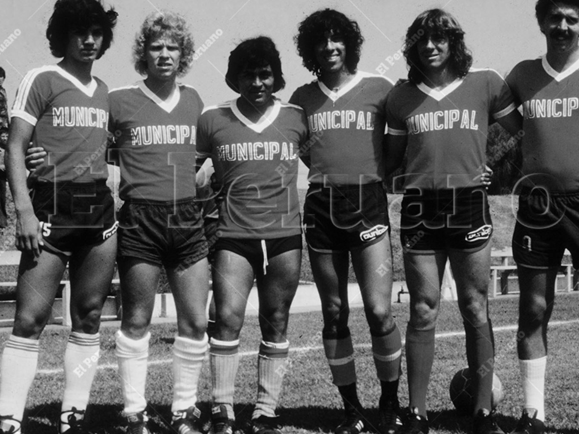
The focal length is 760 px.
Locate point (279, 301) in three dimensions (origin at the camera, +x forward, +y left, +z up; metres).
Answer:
(4.53, 0.06, -0.51)

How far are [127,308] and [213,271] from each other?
538 mm

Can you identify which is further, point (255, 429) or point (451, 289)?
point (451, 289)

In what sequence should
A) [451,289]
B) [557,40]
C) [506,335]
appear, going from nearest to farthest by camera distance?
[557,40] < [506,335] < [451,289]

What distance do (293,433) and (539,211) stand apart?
1.97 meters

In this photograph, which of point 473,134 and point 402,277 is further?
point 402,277

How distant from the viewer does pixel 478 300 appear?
4485 mm

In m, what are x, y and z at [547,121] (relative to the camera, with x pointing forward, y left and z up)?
(4.33, -1.49, 0.55)

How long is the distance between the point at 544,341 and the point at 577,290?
16280mm

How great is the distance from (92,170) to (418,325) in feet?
6.93

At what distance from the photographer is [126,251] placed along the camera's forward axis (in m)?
4.30

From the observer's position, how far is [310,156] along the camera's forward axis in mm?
4693

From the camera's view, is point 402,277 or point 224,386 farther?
point 402,277

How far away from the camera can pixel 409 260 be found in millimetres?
4519

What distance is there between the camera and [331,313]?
4.63m

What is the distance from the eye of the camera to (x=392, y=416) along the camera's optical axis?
15.2 ft

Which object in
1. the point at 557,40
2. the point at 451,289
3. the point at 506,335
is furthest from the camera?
the point at 451,289

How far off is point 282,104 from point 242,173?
1.75 feet

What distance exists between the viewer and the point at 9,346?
417 centimetres

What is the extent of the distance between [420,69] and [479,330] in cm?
163

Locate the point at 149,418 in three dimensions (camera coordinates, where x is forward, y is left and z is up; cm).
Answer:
(505, 92, -133)

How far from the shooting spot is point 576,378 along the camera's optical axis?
637 cm

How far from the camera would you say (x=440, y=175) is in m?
4.42
